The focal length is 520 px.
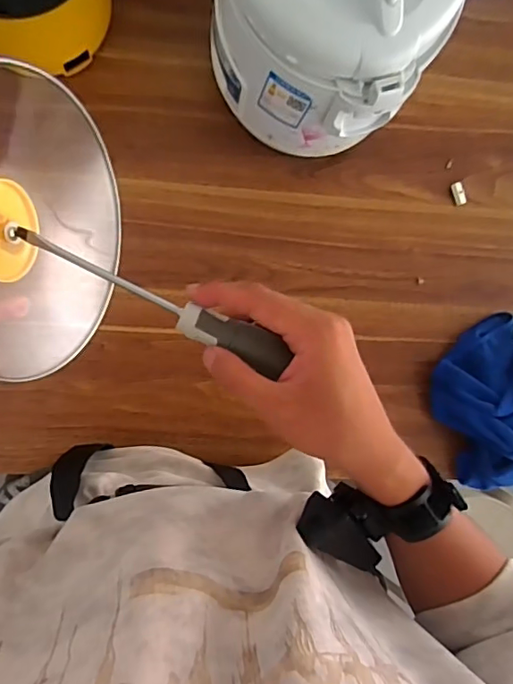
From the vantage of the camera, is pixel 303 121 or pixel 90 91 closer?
pixel 303 121

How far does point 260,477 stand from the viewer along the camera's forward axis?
0.547 meters

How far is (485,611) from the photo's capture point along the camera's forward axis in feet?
1.102

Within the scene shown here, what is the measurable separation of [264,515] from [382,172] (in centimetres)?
48.1

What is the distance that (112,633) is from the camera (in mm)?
237

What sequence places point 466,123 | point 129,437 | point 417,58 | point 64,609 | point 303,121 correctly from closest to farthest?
point 64,609
point 417,58
point 303,121
point 129,437
point 466,123

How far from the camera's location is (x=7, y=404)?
599mm

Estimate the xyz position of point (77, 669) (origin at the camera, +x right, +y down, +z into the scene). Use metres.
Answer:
(-0.087, 0.158, 0.226)

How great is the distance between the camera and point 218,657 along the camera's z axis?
0.241 meters

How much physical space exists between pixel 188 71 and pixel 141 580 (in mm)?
578

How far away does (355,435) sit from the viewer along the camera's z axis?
0.287 metres

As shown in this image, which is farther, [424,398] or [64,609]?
[424,398]

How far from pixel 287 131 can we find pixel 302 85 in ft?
0.303

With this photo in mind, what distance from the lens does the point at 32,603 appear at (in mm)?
291

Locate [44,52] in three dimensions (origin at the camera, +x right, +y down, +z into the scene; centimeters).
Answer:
(-22.1, -29.1, 59.2)

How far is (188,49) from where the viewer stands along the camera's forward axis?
67.1cm

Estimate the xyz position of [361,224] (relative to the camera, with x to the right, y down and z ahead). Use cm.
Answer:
(12.6, -13.4, 66.7)

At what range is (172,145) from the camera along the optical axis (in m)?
0.650

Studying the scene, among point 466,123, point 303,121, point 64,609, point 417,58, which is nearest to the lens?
point 64,609

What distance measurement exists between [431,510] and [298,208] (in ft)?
1.410

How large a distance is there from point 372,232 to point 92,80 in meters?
0.360

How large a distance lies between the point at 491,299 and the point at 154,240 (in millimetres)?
436

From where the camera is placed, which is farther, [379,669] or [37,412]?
[37,412]
